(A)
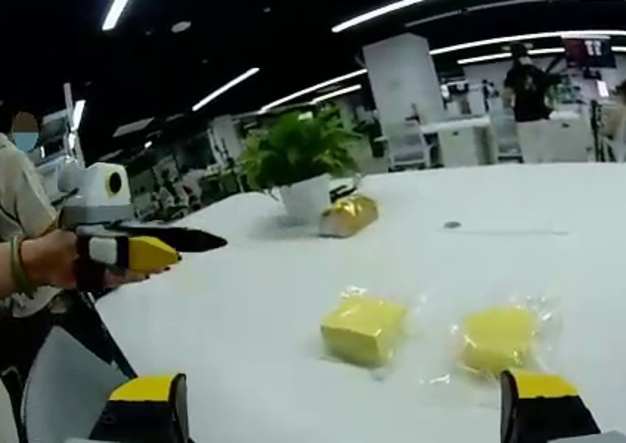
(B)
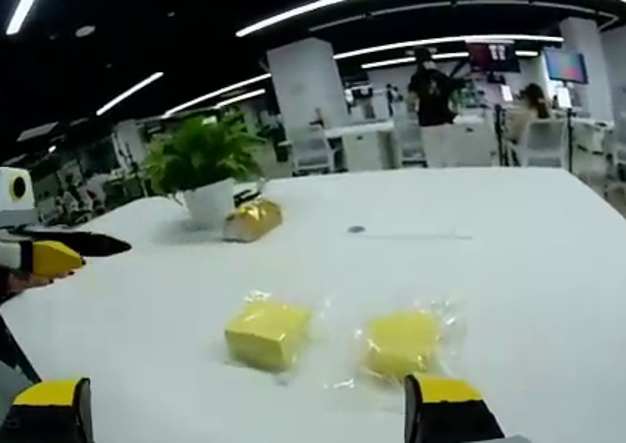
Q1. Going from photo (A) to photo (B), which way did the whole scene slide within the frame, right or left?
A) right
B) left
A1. B)

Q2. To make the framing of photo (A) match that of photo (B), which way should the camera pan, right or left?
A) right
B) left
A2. A)

